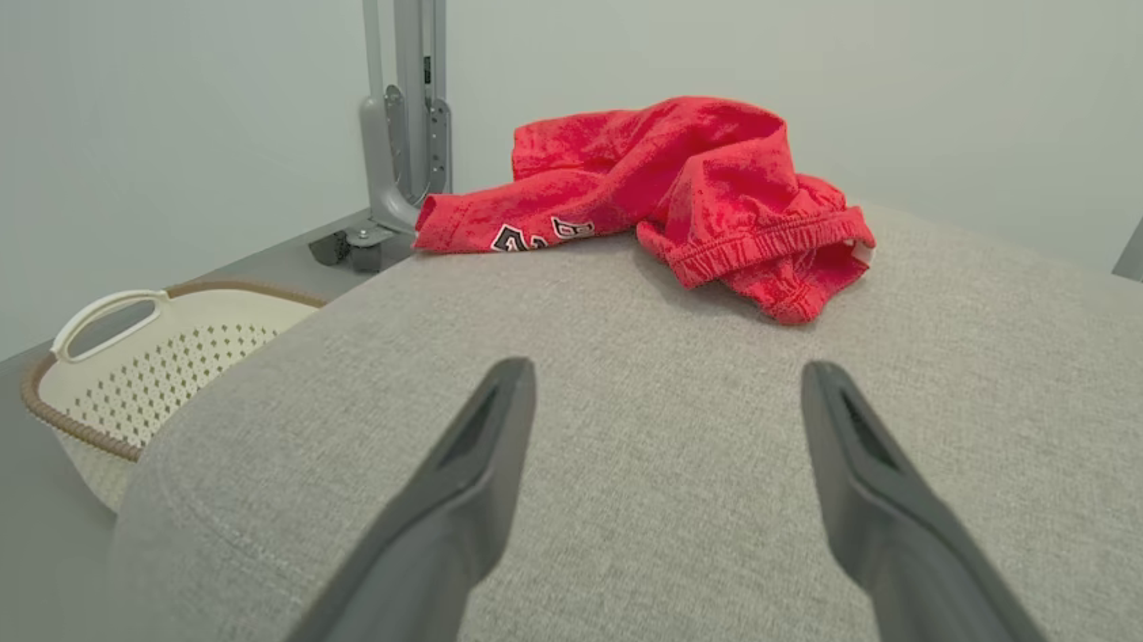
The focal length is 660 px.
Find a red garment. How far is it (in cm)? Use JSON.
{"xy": [711, 208], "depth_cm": 33.9}
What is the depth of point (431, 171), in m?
1.126
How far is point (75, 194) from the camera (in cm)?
65.8
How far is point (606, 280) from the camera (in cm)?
37.6
